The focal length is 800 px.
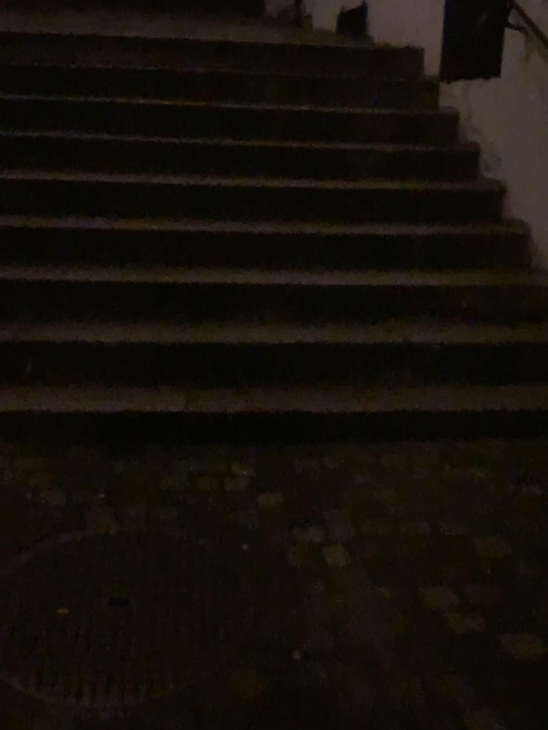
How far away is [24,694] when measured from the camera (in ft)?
5.46

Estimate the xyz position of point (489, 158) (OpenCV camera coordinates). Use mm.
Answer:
(1051, -1006, 3948)

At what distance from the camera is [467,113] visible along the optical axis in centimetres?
422

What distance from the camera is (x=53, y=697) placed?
5.45 feet

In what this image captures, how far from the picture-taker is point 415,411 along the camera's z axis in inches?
114

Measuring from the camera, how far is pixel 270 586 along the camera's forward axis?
2.07 meters

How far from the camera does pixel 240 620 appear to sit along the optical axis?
194 cm

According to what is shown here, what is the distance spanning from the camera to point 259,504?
8.03 ft

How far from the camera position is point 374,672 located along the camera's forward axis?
1750mm

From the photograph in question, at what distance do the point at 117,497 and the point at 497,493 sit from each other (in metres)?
1.18

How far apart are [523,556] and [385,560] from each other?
373mm

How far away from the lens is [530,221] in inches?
140

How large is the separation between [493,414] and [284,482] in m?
0.85

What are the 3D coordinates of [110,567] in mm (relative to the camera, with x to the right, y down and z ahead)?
(-439, 542, 2120)

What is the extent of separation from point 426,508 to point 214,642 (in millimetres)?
841

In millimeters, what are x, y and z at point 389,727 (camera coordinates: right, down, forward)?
(233, 733, 1593)
